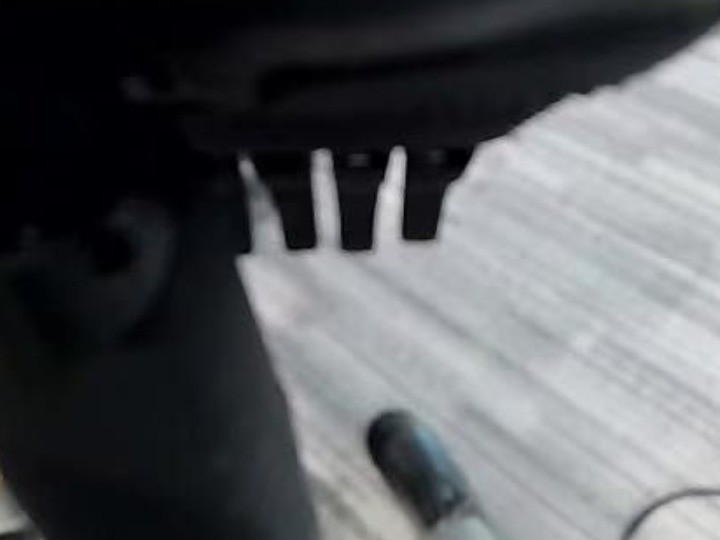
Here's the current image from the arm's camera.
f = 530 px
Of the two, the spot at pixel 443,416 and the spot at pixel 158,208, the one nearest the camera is the spot at pixel 158,208.
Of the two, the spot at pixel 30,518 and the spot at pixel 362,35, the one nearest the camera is the spot at pixel 362,35.
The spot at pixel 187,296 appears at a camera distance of 80mm.
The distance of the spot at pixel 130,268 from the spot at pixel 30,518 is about 50mm.
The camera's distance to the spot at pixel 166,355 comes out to 78mm.
